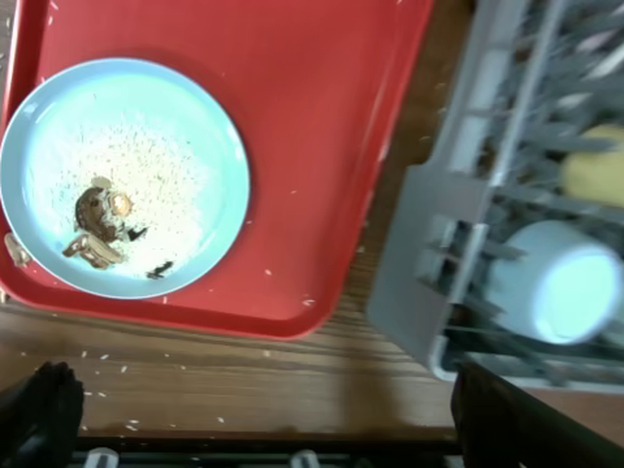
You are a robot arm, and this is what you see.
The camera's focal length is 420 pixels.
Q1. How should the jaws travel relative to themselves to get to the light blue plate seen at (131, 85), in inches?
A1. left by 4.1; up by 1.3; forward by 10.5

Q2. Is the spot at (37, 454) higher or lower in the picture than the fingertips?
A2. lower

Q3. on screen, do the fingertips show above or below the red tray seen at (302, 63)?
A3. below

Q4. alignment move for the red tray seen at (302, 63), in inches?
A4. right by 1.1; up by 1.8

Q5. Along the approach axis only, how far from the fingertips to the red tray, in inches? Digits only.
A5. 11.9

